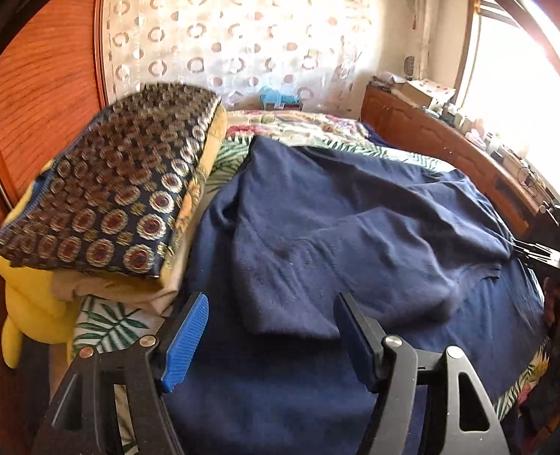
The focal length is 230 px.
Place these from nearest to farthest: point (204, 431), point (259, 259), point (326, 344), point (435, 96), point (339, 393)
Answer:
point (204, 431) → point (339, 393) → point (326, 344) → point (259, 259) → point (435, 96)

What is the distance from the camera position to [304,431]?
88 millimetres

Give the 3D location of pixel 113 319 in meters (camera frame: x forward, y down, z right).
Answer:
(0.120, 0.064, -0.118)

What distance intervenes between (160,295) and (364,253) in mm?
150

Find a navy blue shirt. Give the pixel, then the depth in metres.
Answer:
[350, 232], 0.180 metres

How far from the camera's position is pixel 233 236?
16.5 centimetres

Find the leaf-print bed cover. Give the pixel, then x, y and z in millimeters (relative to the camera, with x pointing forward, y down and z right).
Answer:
(103, 324), at (114, 67, -125)

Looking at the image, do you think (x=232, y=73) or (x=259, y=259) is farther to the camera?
(x=232, y=73)

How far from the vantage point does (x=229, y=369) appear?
0.11 metres

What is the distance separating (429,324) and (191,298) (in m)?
0.17

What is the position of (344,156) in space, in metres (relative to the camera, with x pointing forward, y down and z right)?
(0.280, -0.093, 0.085)

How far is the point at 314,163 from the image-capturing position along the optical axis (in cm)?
26.5

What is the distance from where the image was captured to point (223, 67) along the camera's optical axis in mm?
1447

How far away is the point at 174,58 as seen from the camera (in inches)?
49.97

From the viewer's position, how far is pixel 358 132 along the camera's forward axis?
120.2 cm

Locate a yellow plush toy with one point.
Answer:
(29,301)

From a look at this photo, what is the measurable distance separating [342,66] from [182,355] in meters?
2.18

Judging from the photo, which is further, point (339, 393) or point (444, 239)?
point (444, 239)

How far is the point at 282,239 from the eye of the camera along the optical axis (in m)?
0.17

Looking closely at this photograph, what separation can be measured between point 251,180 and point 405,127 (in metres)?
1.78
